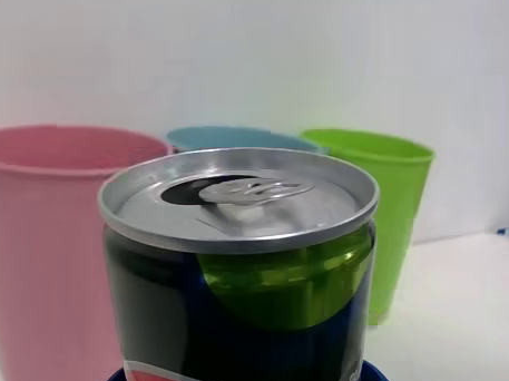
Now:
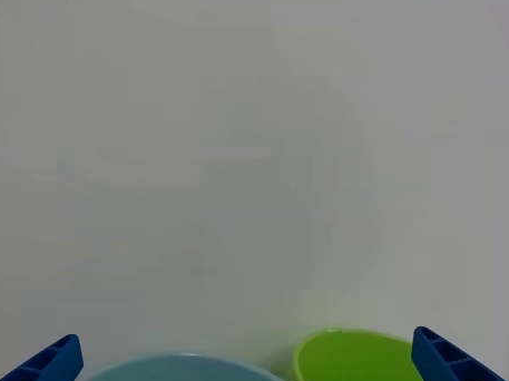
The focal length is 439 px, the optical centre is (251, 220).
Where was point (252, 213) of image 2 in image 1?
[268, 38]
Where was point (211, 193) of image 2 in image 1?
[242, 23]
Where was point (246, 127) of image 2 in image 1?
out of view
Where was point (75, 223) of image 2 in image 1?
[171, 38]
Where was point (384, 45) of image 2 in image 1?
out of view
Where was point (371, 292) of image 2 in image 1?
[358, 105]
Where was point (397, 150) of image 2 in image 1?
out of view
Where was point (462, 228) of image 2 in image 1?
[429, 63]
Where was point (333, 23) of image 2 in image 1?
out of view
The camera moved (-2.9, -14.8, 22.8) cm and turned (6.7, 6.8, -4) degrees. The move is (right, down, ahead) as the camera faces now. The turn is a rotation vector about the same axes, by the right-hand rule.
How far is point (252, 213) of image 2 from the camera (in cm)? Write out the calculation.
Match in image 1: (268, 38)
Lens distortion: small
With the camera's turn undone = (268, 38) rotated by (-6.7, -6.8, 4) degrees = (227, 95)
Shift in y = 95 - 213 = -118 px
Pixels from centre = 95 - 220 = -125 px
Depth = (focal length · move down - pixels from centre · move ahead) / shift = (439 · (-14.8) - (-125) · 22.8) / (-118) = (-6497.2 - (-2850)) / (-118) = -3647.2 / (-118) = 30.9 cm
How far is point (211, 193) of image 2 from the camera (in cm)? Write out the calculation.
Match in image 1: (242, 23)
Lens distortion: small
With the camera's turn undone = (242, 23) rotated by (-6.7, -6.8, 4) degrees = (203, 79)
Shift in y = 79 - 193 = -114 px
Pixels from centre = 79 - 220 = -141 px
Depth = (focal length · move down - pixels from centre · move ahead) / shift = (439 · (-14.8) - (-141) · 22.8) / (-114) = (-6497.2 - (-3214.8)) / (-114) = -3282.4 / (-114) = 28.8 cm
